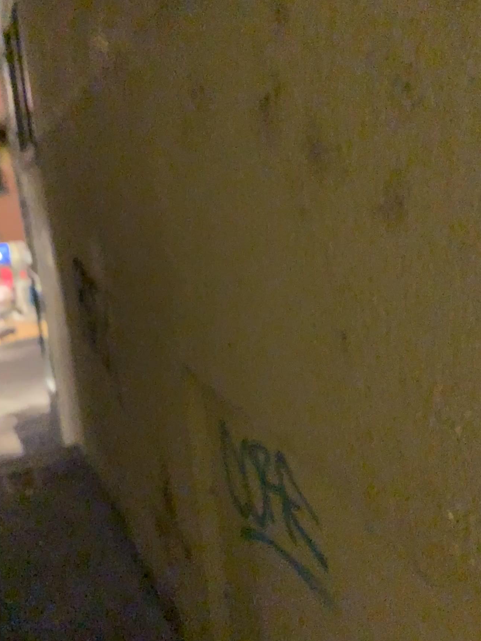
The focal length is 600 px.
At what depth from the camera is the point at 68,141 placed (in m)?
3.58

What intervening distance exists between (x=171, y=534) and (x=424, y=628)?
194 cm

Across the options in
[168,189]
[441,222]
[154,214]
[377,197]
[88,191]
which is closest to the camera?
[441,222]

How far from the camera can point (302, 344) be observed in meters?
1.32

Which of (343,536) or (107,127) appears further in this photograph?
(107,127)

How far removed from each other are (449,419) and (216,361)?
1.02 metres

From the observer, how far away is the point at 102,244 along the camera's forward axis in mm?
3160

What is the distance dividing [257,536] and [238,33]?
1506 millimetres

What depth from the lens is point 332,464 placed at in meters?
1.32

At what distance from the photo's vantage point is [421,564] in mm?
1130

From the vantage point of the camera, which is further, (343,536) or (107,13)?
(107,13)

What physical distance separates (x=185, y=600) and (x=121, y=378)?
3.97 feet

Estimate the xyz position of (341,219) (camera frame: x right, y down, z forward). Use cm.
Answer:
(18, -18, 109)

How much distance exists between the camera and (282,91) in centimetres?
119

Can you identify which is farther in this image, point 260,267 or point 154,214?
point 154,214

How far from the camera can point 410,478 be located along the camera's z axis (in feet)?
3.42

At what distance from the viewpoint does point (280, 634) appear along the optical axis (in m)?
1.98

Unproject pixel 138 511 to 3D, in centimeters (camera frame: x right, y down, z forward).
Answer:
(-60, 113, 354)

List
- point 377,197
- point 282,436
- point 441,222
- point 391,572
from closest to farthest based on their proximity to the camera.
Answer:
1. point 441,222
2. point 377,197
3. point 391,572
4. point 282,436

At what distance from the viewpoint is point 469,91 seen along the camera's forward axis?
77 cm

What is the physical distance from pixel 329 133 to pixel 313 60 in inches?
5.4

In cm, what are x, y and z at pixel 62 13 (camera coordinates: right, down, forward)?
(-92, -160, 309)

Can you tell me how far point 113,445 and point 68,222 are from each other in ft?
5.20
